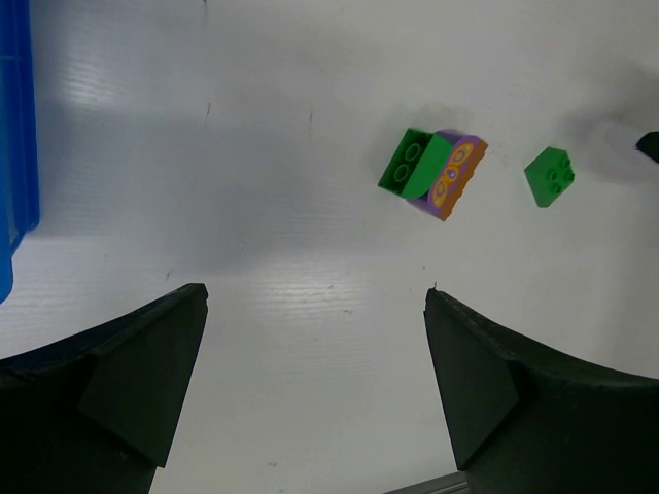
Q: so is the blue bin located at 15,124 left of the tool tip or what
Answer yes or no.
A: yes
Q: How much does the wrist need to advance for the fingertips to be even with the blue bin located at 15,124 in centimetres? Tell me briefly.
A: Roughly 7.6 cm.
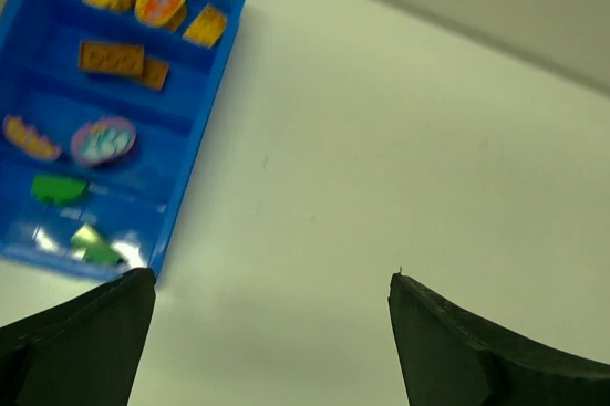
Q: so is the blue bin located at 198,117 left of the tool tip or what
Answer yes or no.
A: yes
Q: How much does the wrist need to advance for the fingertips to be even with the blue bin in centimetres? Tell me briefly.
A: Roughly 26.1 cm.
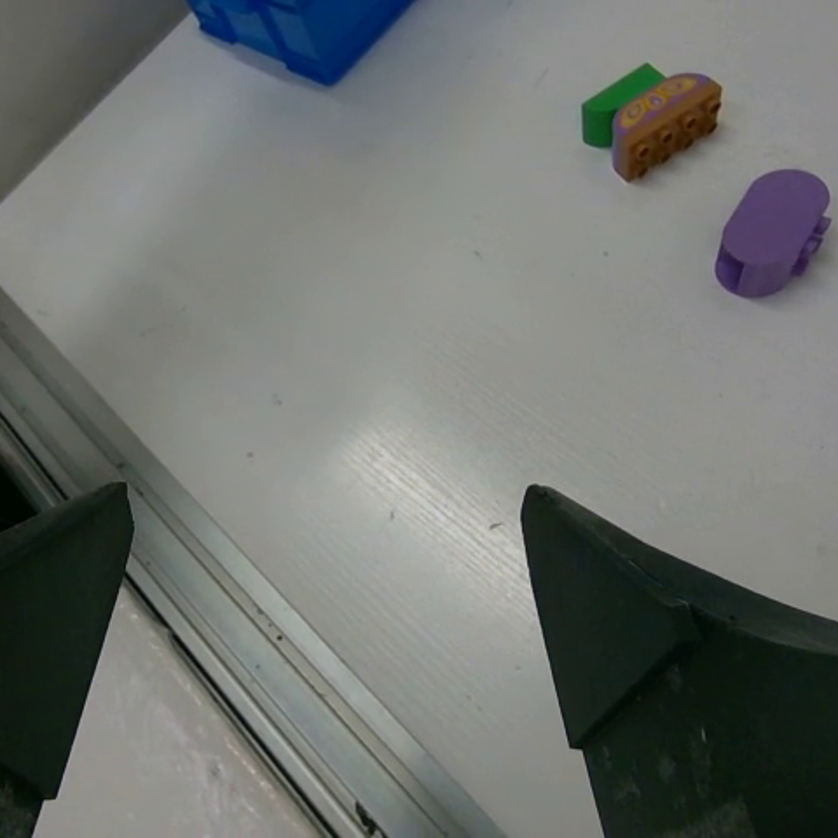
Q: so is the metal rail located at 215,576 left of the tool tip or what
Answer yes or no.
A: yes
Q: How much does the wrist need to advance for the fingertips to be even with the metal rail located at 215,576 in centimetres? Tell me briefly.
A: Roughly 10.9 cm.
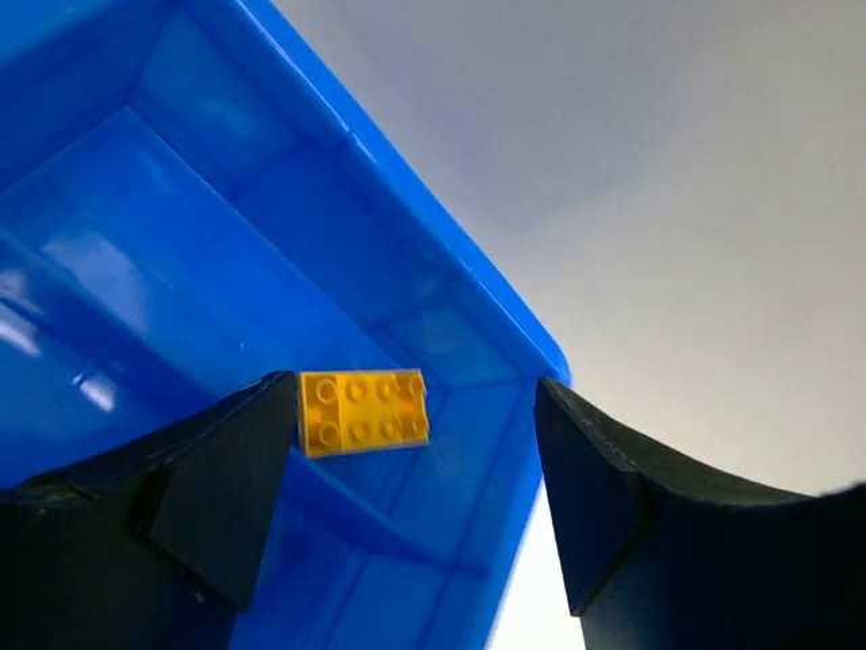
Q: How much does the wrist need to advance for the fingertips to be even with the blue bin located at 407,188 in centimetres? Tell me briefly.
A: Roughly 6.3 cm.
